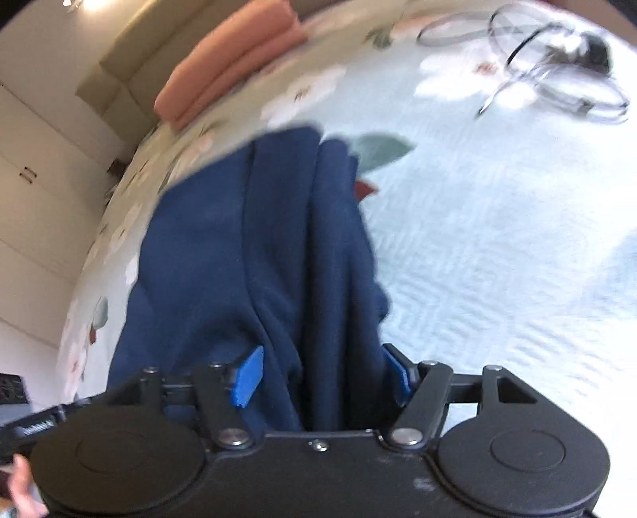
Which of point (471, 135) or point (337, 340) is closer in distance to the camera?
point (337, 340)

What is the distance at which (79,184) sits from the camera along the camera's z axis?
149.2 cm

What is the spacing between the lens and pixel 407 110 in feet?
0.993

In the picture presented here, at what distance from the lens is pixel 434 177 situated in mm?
237

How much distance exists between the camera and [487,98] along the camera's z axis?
24.6cm

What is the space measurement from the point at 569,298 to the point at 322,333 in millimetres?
158

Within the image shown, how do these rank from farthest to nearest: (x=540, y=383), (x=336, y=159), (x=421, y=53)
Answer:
(x=421, y=53) > (x=336, y=159) > (x=540, y=383)

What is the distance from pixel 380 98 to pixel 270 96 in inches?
13.37

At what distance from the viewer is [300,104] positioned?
459mm

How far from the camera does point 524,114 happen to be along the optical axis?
0.694ft

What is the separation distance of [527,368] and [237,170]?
0.238m

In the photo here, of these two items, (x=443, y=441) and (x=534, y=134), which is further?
(x=534, y=134)

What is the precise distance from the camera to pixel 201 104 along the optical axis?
0.859 meters

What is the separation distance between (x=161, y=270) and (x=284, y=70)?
70.9 centimetres

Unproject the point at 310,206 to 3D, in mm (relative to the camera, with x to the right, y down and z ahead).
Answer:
(-6, -42, 170)

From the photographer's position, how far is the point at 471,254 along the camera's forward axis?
190mm

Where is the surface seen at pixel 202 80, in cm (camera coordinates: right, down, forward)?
(-40.1, -67.3, 78.3)

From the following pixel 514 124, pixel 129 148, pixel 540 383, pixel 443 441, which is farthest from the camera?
pixel 129 148

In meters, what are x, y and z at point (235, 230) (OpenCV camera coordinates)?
(-0.053, -0.030, 0.179)

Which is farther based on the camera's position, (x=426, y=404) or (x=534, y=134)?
(x=534, y=134)

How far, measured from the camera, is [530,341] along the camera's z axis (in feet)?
0.471

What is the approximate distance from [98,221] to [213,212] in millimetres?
2085

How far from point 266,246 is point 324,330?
6.1cm
